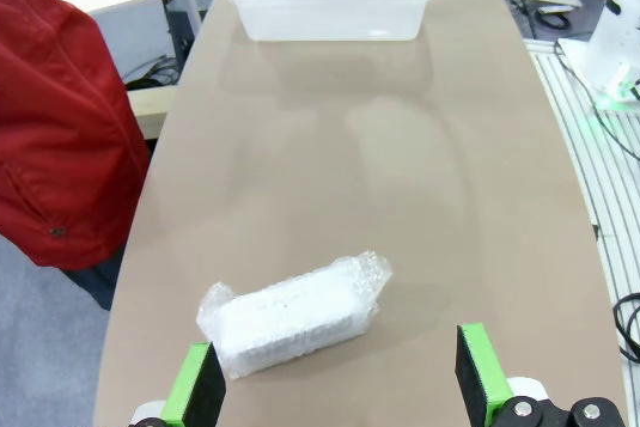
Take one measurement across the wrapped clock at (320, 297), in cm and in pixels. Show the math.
Actual size ≈ 17.8 cm
Opposite edges: (207, 338), (392, 272)
Size in the image = √((392 - 207)² + (338 - 272)²) = 196 px
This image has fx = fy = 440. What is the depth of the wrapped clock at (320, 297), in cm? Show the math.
Distance = focal length × actual size / size in the image = 440 × 17.8 / 196 = 40.0 cm
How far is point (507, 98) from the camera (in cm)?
61.7
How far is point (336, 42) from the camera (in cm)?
69.3
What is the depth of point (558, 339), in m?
0.431
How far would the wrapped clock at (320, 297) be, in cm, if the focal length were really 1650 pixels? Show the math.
Distance = focal length × actual size / size in the image = 1650 × 17.8 / 196 = 149.8 cm
